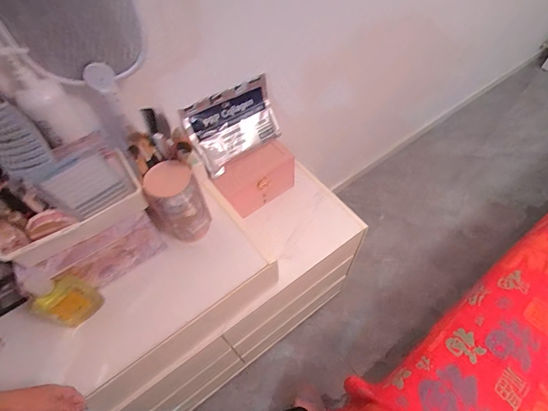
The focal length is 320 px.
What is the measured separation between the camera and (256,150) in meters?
0.881

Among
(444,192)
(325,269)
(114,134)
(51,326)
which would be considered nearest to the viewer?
(114,134)

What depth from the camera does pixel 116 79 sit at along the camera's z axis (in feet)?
1.889

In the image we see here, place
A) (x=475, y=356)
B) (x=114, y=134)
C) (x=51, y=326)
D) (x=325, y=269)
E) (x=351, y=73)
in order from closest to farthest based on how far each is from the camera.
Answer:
(x=114, y=134)
(x=51, y=326)
(x=475, y=356)
(x=325, y=269)
(x=351, y=73)

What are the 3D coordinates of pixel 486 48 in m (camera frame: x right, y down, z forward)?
(1.194, -0.879, 1.772)

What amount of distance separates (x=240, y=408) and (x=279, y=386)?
168 mm

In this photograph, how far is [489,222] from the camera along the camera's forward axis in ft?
5.351

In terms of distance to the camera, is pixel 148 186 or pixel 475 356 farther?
pixel 475 356

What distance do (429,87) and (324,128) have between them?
78.4 cm

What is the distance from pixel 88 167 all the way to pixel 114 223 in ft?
0.445

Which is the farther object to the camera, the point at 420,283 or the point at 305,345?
the point at 420,283

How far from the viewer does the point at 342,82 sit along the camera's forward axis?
4.685 feet

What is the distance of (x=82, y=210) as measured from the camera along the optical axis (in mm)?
571

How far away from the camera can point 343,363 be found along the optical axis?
1248 millimetres

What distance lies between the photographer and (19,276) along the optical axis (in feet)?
1.876

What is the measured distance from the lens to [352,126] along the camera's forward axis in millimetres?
1595

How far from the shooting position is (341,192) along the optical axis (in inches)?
67.46

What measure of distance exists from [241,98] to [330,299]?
91.0 centimetres

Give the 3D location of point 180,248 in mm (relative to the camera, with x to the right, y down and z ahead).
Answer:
(-218, 100, 737)

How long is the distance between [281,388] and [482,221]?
4.216ft

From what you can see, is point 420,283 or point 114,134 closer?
point 114,134

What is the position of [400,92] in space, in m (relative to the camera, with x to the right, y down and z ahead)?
(0.681, -0.608, 1.700)

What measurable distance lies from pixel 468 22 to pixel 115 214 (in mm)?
1912
